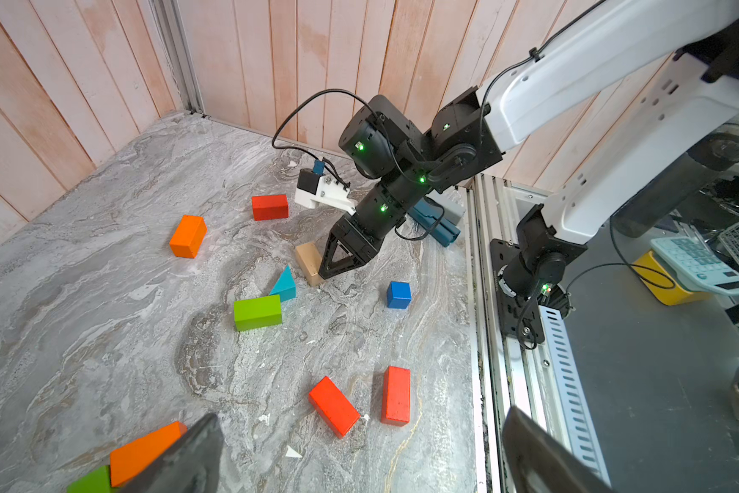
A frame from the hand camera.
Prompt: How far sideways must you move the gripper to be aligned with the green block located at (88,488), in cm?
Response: left: 24.8 cm

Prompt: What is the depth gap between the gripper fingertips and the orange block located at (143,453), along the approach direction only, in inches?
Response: 4.1 in

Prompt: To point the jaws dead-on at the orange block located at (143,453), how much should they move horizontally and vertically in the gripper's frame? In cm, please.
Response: left: 21.2 cm and down: 19.4 cm

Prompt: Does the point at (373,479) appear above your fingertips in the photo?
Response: no

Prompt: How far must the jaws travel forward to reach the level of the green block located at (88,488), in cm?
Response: 7.9 cm

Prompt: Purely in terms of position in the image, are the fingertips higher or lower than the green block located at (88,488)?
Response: higher

